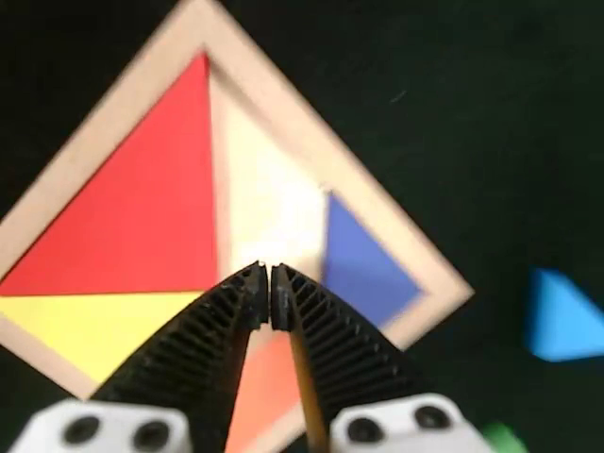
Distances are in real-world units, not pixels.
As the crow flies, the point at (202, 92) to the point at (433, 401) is 4.1 inches.
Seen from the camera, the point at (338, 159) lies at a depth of 5.8 inches.
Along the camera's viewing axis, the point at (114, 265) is 5.6 inches out.
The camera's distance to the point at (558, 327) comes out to 6.5 inches.
